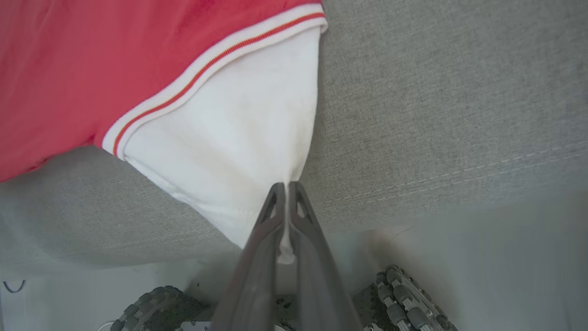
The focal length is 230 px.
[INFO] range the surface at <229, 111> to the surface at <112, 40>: 10.2 centimetres
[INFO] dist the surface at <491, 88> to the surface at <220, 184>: 15.8 centimetres
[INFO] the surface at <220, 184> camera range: 14.3 centimetres
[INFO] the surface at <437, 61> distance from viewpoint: 11.3 centimetres
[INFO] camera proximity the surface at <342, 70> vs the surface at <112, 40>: the surface at <342, 70>
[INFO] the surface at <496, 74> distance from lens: 10.7 centimetres
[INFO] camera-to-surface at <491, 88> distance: 10.9 centimetres
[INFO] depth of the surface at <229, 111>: 13.5 centimetres
